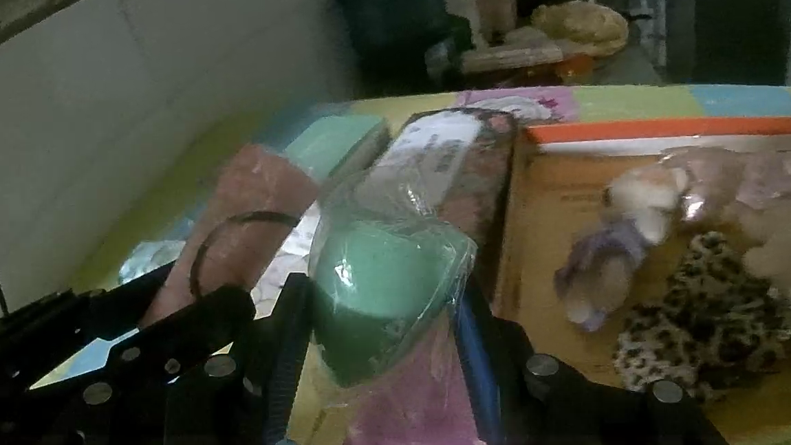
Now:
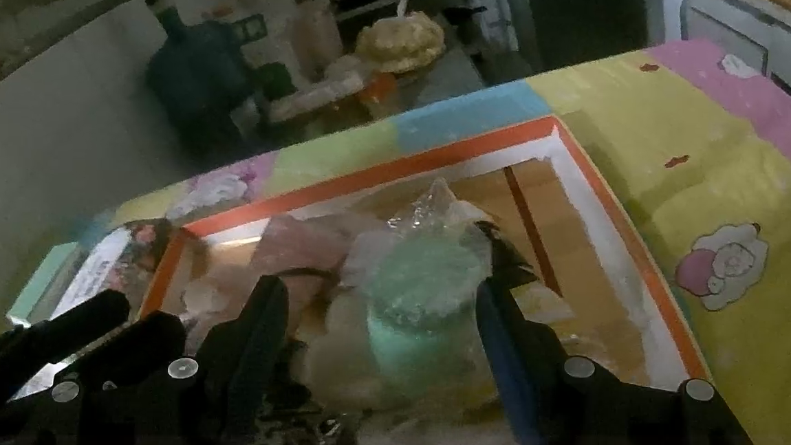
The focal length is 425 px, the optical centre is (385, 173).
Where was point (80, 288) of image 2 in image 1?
[422, 161]
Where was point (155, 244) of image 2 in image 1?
[511, 135]
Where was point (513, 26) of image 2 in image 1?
[665, 41]
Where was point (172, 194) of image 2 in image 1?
[438, 102]
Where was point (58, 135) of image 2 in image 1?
[249, 24]
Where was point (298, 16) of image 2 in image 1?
out of view
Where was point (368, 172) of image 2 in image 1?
[723, 121]
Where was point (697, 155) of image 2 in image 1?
out of view
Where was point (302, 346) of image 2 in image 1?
[753, 245]
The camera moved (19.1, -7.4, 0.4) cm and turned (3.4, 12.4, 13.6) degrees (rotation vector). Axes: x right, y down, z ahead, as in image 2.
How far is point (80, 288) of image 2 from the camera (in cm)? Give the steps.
In image 1: (422, 161)
Lens distortion: too large to triangulate
Depth by eye ≈ 24.5 cm
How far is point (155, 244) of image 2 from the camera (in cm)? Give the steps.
In image 1: (511, 135)
Lens distortion: too large to triangulate
Depth by eye ≈ 28.5 cm
